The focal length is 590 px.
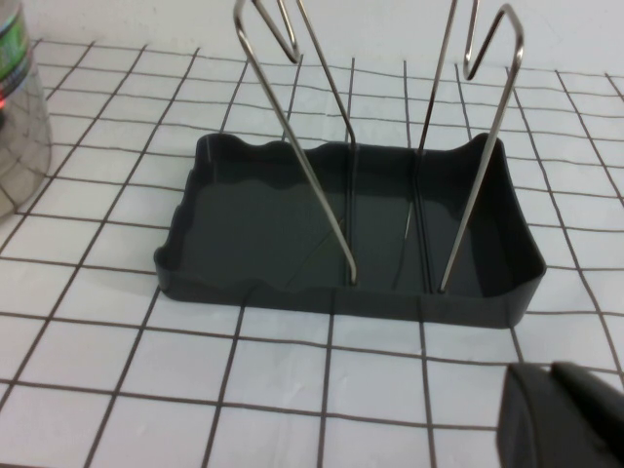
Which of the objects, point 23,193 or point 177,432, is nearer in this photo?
point 177,432

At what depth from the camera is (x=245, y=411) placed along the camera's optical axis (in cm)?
26.4

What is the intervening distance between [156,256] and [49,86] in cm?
26.3

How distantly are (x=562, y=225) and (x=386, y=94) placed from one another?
192mm

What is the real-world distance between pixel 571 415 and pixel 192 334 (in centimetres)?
22.5

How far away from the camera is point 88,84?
496mm

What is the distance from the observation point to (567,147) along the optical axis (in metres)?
0.458

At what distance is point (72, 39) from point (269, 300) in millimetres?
390

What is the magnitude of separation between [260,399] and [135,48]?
40.3 centimetres

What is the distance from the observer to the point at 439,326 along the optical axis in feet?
1.016

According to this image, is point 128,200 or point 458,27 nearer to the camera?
point 128,200

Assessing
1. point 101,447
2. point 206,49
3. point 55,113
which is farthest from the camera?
point 206,49

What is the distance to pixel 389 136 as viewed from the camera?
0.455m

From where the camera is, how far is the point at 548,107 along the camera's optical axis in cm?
50.0

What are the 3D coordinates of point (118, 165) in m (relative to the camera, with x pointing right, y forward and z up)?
(-0.133, 0.413, 0.057)

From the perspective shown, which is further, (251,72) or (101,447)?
(251,72)

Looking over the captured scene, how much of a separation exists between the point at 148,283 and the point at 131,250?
0.033 metres

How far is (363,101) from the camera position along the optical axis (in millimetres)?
491

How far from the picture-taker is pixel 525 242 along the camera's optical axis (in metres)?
0.335

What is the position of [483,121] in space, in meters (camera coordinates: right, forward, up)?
(0.140, 0.479, 0.101)

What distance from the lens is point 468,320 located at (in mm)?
308

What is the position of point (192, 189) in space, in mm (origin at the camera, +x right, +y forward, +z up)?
(-75, 381, 37)

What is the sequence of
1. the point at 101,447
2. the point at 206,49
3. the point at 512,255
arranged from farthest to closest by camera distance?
the point at 206,49, the point at 512,255, the point at 101,447
